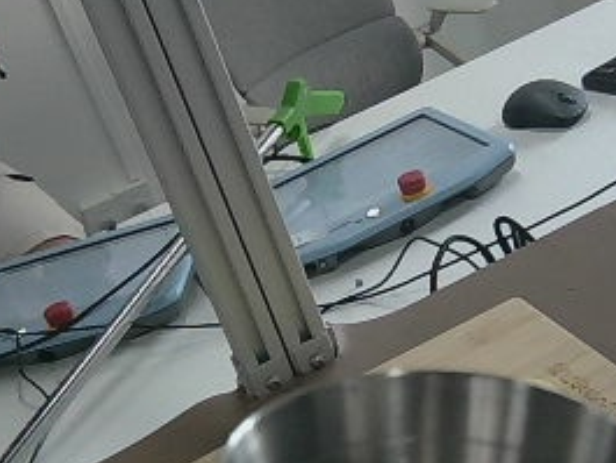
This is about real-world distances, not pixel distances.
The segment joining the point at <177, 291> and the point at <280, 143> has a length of 28.2 cm.
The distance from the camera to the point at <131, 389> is 101.5 cm.
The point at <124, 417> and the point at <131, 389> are 4.4 cm apart.
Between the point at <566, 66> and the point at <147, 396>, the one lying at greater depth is the point at <566, 66>.
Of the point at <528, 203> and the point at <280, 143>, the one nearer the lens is the point at <528, 203>.
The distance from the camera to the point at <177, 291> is 110.5 cm.
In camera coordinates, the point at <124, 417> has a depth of 97.4 cm.
